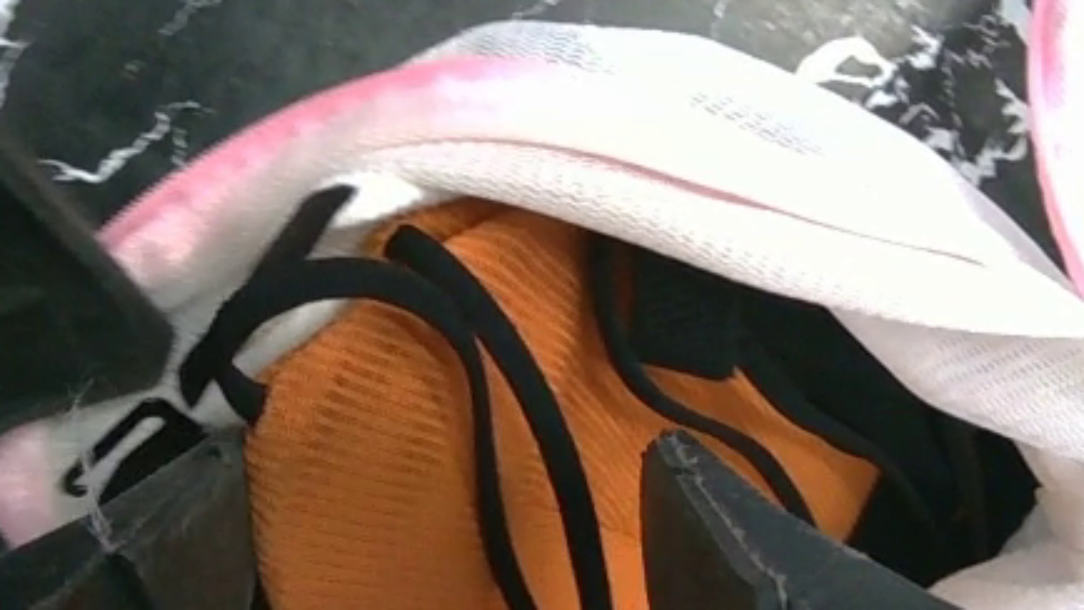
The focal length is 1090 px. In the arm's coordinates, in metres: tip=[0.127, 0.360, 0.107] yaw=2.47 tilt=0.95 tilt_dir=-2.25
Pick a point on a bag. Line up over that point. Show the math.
Bag: at (675, 133)
Spot straight below the gripper: (449, 450)
Error right in the picture: about 0.031 m
Error up in the picture: about 0.043 m
Picture right, in the arm's axes = (cos(yaw), sin(yaw)) = (cos(2.47), sin(2.47)) = (-0.783, 0.622)
Picture up, in the arm's axes = (-sin(yaw), cos(yaw)) = (-0.622, -0.783)
Move = error right * picture right + error up * picture up = 0.031 * (-0.783, 0.622) + 0.043 * (-0.622, -0.783) = (-0.051, -0.014) m
Target = tip + move = (0.127, 0.360) + (-0.051, -0.014) = (0.076, 0.346) m
Distance to move = sqrt((-0.051)^2 + (-0.014)^2) = 0.053 m
Lined up to begin with (within 0.02 m)? 0.053 >= 0.02, so no
